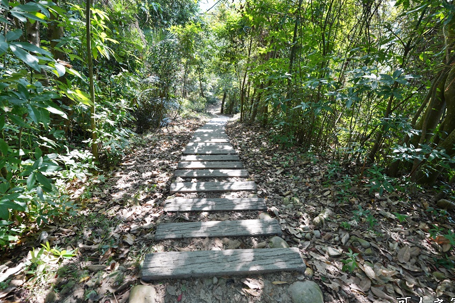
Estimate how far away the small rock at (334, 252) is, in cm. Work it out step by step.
Edge pixels: (325, 248), (341, 253)
Actual size ~ 16.5 cm
Size in the image = sqrt((341 - 325)**2 + (253 - 248)**2) = 17 px
Focal length ~ 200 px
Distance = focal length * actual size / size in the image = 200 * 16.5 / 17 = 194.1 cm
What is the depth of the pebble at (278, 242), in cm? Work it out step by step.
Edge pixels: (268, 245), (288, 245)
Actual size ~ 19.5 cm
Size in the image = 288 - 268 = 20 px
Distance = focal length * actual size / size in the image = 200 * 19.5 / 20 = 195.0 cm
